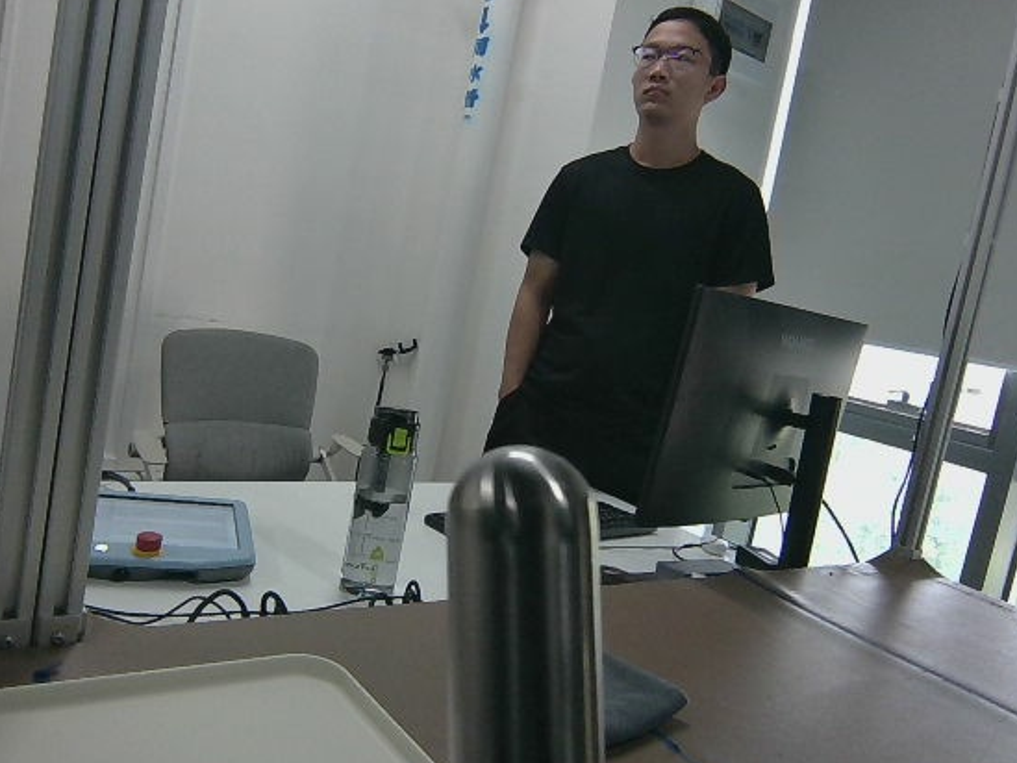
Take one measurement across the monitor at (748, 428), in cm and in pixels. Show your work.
Actual size ≈ 31.5 cm
Edges: (725, 520), (780, 305)
Size in pixels = √((780 - 725)² + (520 - 305)²) = 222 px
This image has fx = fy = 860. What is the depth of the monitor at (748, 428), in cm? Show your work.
Distance from the camera = focal length · actual size / size in pixels = 860 · 31.5 / 222 = 122.0 cm
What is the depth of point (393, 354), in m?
2.912
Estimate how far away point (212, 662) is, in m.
0.629
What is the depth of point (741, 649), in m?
0.848
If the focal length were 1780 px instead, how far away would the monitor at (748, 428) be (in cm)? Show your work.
Distance from the camera = focal length · actual size / size in pixels = 1780 · 31.5 / 222 = 252.6 cm
